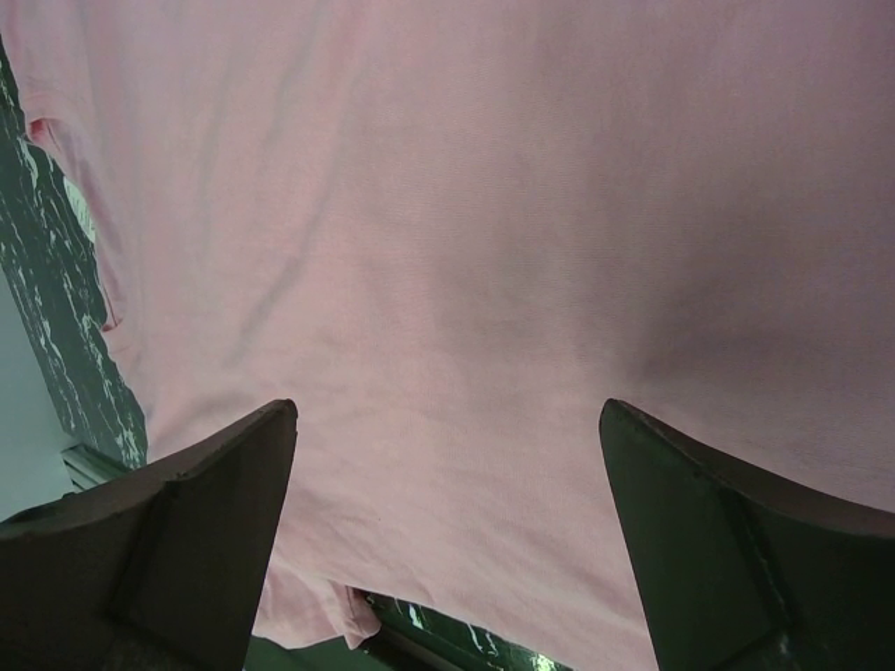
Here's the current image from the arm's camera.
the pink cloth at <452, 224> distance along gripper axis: 0.07 meters.
